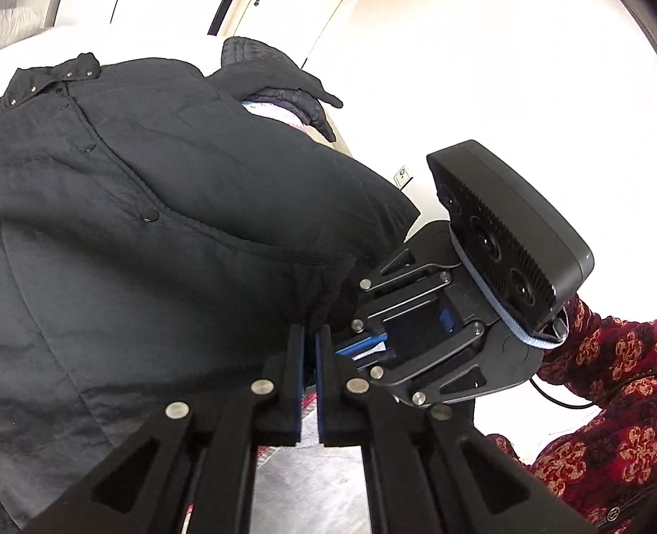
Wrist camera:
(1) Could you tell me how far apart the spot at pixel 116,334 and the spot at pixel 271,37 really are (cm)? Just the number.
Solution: 264.5
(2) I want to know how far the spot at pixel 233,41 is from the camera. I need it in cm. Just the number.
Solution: 62.1
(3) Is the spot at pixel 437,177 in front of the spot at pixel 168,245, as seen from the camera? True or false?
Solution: True
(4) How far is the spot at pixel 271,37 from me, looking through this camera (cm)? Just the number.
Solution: 174.9
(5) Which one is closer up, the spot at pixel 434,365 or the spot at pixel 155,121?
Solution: spot at pixel 434,365
